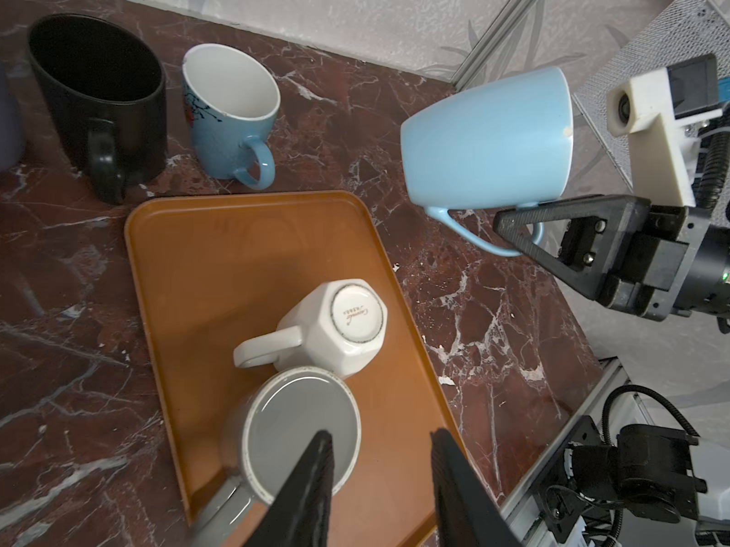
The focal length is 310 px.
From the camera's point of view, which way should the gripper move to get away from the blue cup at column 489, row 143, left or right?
left
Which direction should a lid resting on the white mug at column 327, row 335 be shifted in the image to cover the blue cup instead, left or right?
right
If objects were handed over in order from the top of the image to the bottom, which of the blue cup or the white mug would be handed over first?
the blue cup
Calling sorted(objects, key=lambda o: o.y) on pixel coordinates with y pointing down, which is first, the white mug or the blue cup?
the blue cup
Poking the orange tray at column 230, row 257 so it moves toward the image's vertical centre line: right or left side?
left
